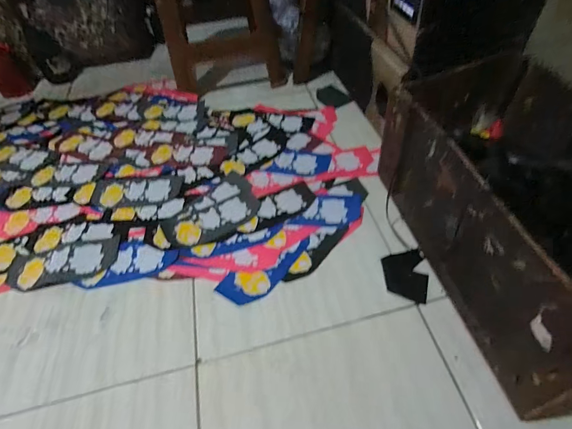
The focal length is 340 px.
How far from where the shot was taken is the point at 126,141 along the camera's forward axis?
1.029 meters

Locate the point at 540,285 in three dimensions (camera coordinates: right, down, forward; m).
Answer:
(0.315, 0.088, 0.403)

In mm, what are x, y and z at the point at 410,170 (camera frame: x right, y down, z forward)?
(259, -91, 694)

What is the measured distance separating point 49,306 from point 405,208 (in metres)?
0.749

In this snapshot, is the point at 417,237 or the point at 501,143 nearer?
the point at 417,237

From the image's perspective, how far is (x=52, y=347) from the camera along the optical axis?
2.125ft

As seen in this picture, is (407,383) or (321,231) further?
(321,231)

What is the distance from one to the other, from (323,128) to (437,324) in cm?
62.4

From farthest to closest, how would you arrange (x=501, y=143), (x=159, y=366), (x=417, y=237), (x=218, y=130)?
(x=218, y=130) → (x=501, y=143) → (x=417, y=237) → (x=159, y=366)

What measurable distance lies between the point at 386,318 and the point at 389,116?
1.339 feet

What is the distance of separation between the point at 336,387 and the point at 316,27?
101.2cm

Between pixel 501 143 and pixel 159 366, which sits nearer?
pixel 159 366

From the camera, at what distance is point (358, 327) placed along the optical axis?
60.4cm

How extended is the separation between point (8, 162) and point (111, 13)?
60.4 centimetres

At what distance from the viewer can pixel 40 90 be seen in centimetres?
128.1

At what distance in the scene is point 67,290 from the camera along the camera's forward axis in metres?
0.722

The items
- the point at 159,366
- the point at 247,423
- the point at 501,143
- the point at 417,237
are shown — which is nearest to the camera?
the point at 247,423

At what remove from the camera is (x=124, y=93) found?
1.216m

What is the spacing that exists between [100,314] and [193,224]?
25.0cm

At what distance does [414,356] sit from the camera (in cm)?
56.2

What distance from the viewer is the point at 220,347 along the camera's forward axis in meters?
0.606

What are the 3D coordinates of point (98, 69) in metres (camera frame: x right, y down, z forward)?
(-0.703, -0.549, 1.360)

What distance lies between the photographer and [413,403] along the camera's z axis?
519 mm
